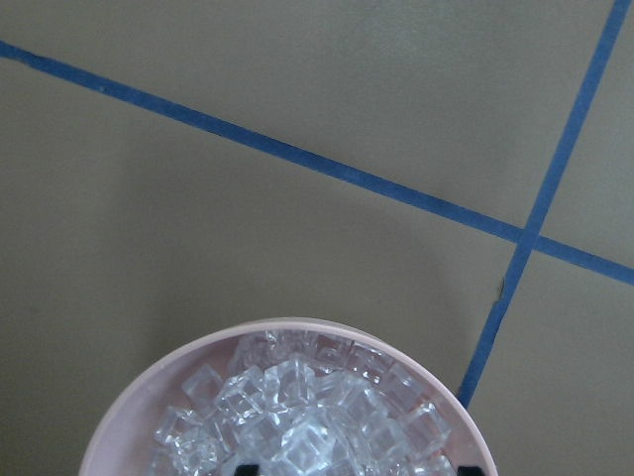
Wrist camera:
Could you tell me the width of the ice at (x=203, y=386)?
about 22 mm
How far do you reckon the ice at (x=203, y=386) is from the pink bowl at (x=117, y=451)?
about 53 mm
